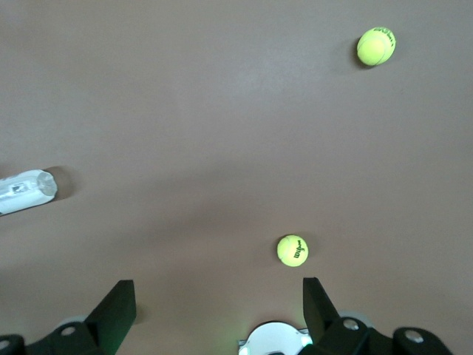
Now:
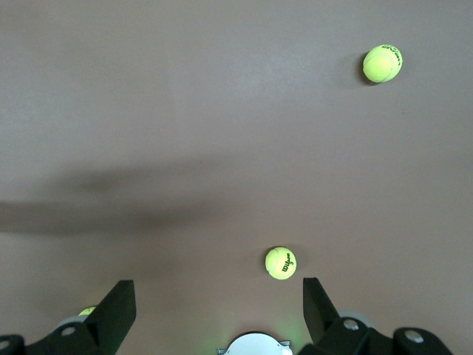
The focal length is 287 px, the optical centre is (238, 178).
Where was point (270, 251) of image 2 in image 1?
[282, 240]
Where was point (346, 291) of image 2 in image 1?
[360, 275]
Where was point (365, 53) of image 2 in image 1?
[358, 38]
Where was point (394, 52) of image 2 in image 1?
[386, 33]
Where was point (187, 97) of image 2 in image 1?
[189, 97]
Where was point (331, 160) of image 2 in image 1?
[334, 145]
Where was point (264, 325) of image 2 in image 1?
[282, 313]
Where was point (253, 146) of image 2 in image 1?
[257, 138]
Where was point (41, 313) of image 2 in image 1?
[68, 314]
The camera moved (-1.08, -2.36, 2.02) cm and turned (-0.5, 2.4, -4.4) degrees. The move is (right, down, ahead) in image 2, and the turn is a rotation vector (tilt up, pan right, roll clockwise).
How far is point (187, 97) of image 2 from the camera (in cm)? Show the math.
Match in image 1: (189, 97)
Lens distortion: small
Corrected for the turn = (189, 97) rotated by (0.5, -2.4, 4.4) degrees = (183, 90)
Parallax in y = 90 − 97 = -7 px, too small to triangulate
Estimated depth ≈ 58.5 cm
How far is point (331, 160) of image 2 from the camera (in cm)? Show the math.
Match in image 1: (334, 145)
Lens distortion: small
Corrected for the turn = (334, 145) rotated by (0.5, -2.4, 4.4) degrees = (323, 150)
Parallax in y = 150 − 160 = -10 px
Pixels from centre = 150 − 178 = -28 px
Depth = (focal length × move down − pixels from centre × move ahead) / parallax = (287 × (-2.36) − (-28) × 2.02) / (-10) = (-677.32 − (-56.56)) / (-10) = -620.76 / (-10) = 62.1 cm
